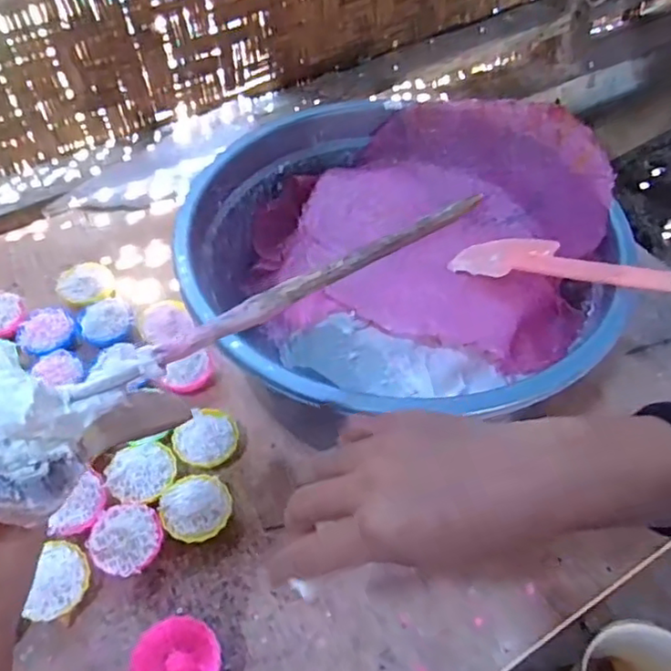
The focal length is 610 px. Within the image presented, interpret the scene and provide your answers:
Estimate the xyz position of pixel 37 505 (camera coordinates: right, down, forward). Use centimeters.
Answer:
(-12.1, 6.9, 24.9)

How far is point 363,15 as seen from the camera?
1.02m

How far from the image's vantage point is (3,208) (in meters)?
0.90

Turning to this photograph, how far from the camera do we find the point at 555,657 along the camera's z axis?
4.097 feet

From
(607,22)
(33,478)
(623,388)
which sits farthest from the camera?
(607,22)

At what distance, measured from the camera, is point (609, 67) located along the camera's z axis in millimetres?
1231

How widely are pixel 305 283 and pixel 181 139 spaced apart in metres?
0.78

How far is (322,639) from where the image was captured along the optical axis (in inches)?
19.68

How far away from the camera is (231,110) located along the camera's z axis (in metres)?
0.98

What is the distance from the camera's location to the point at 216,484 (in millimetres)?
557

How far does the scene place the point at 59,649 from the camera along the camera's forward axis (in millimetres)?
495

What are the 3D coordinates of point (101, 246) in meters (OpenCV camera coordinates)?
(-0.303, -0.115, 0.794)

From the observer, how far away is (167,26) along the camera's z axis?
87.2 centimetres

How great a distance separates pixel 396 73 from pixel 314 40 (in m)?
0.16

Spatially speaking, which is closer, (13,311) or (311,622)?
(311,622)

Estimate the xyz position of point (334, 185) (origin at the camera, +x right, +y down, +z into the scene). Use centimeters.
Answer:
(-0.2, -16.7, 68.1)

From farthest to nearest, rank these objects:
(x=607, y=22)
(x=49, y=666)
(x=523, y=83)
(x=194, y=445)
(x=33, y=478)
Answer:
(x=607, y=22)
(x=523, y=83)
(x=194, y=445)
(x=49, y=666)
(x=33, y=478)

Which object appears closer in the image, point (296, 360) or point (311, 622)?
point (311, 622)

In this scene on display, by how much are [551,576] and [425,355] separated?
21.8 cm

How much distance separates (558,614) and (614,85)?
3.602ft

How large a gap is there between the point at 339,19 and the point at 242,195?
1.707 feet

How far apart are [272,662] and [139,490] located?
18.7 centimetres

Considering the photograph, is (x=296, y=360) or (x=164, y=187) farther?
(x=164, y=187)
